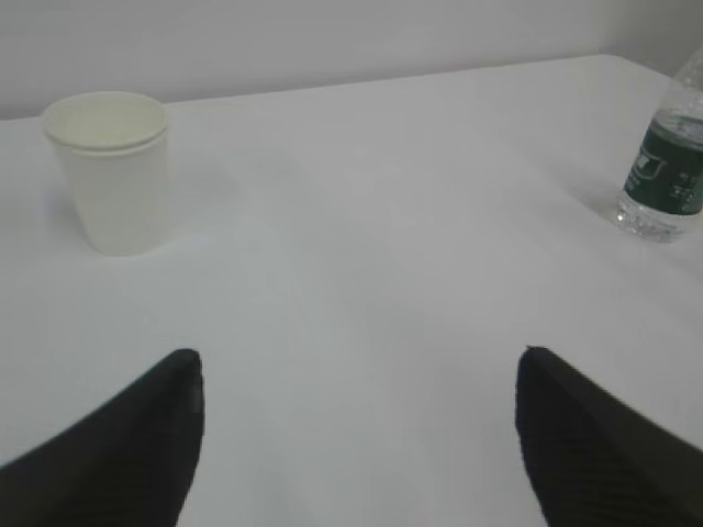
### Suppose the cup gets flicked horizontally so it crosses the whole picture before leaving. Does it go right or left? Answer in JSON.
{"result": "right"}

### In the camera image, if the gripper moves a little to the left, is it moving away from or toward the cup? Answer in JSON.
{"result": "toward"}

### When listing objects in order starting from the image's right edge, does the bottle at (660, 202) come after or before the gripper? Answer in JSON.
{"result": "before"}

